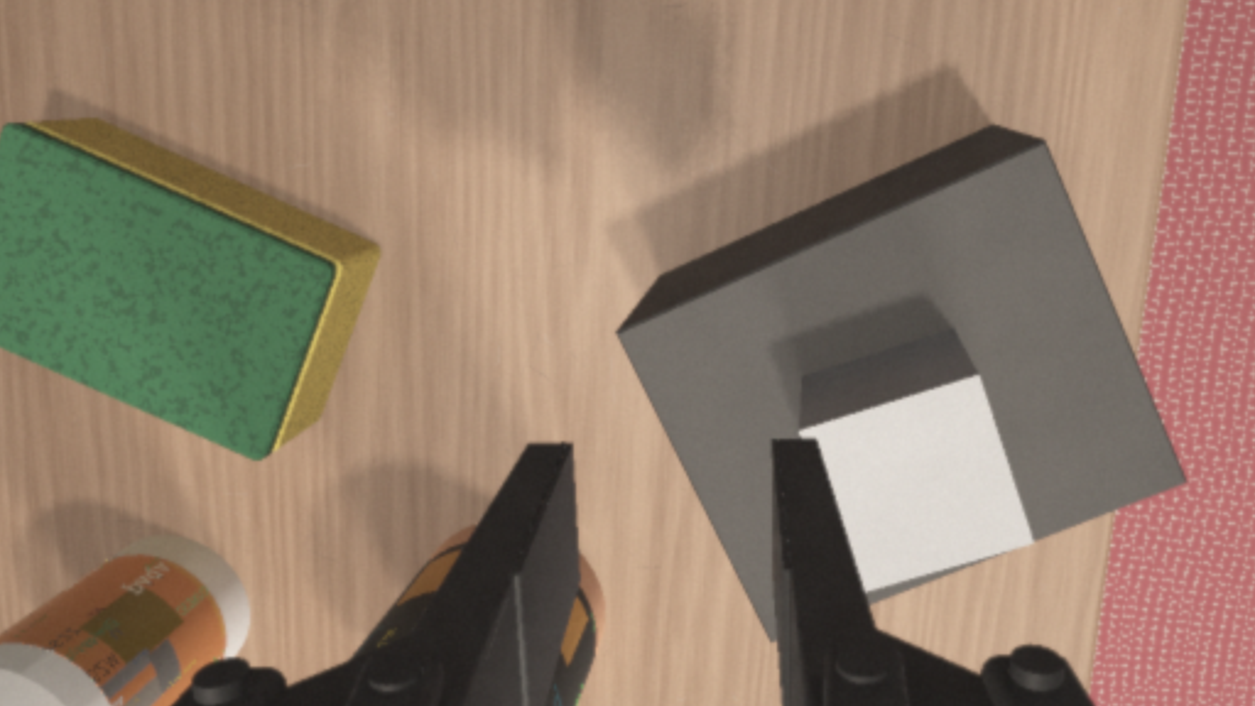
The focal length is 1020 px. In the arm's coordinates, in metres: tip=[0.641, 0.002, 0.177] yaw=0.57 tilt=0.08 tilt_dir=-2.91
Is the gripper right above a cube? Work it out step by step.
Cube: pixel (913, 459)
Where the gripper would land: (734, 327)
Error right in the picture ≈ 0.042 m
Error up in the picture ≈ -0.018 m
Picture right, in the arm's axes = (cos(yaw), sin(yaw)) = (cos(0.57), sin(0.57)) = (0.842, 0.540)
Picture up, in the arm's axes = (-sin(yaw), cos(yaw)) = (-0.540, 0.842)
Move = error right * picture right + error up * picture up = 0.042 * (0.842, 0.540) + (-0.018) * (-0.540, 0.842) = (0.045, 0.008) m
New position = tip + move = (0.641, 0.002) + (0.045, 0.008) = (0.686, 0.010) m
Length of the move = sqrt(0.045^2 + 0.008^2) = 0.046 m
Lined up (within 0.02 m)? 0.046 >= 0.02, so no
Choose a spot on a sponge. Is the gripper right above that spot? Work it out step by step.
Sponge: pixel (163, 283)
Where the gripper would land: (734, 327)
Error right in the picture ≈ -0.173 m
Error up in the picture ≈ 0.003 m
Picture right, in the arm's axes = (cos(yaw), sin(yaw)) = (cos(0.57), sin(0.57)) = (0.842, 0.540)
Picture up, in the arm's axes = (-sin(yaw), cos(yaw)) = (-0.540, 0.842)
Move = error right * picture right + error up * picture up = -0.173 * (0.842, 0.540) + 0.003 * (-0.540, 0.842) = (-0.147, -0.091) m
New position = tip + move = (0.641, 0.002) + (-0.147, -0.091) = (0.494, -0.089) m
Length of the move = sqrt((-0.147)^2 + (-0.091)^2) = 0.173 m
Lined up (within 0.02 m)? 0.173 >= 0.02, so no
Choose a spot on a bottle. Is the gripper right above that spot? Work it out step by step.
Bottle: pixel (87, 682)
Where the gripper would land: (734, 327)
Error right in the picture ≈ -0.187 m
Error up in the picture ≈ -0.107 m
Picture right, in the arm's axes = (cos(yaw), sin(yaw)) = (cos(0.57), sin(0.57)) = (0.842, 0.540)
Picture up, in the arm's axes = (-sin(yaw), cos(yaw)) = (-0.540, 0.842)
Move = error right * picture right + error up * picture up = -0.187 * (0.842, 0.540) + (-0.107) * (-0.540, 0.842) = (-0.100, -0.191) m
New position = tip + move = (0.641, 0.002) + (-0.100, -0.191) = (0.541, -0.189) m
Length of the move = sqrt((-0.100)^2 + (-0.191)^2) = 0.216 m
Lined up (within 0.02 m)? 0.216 >= 0.02, so no
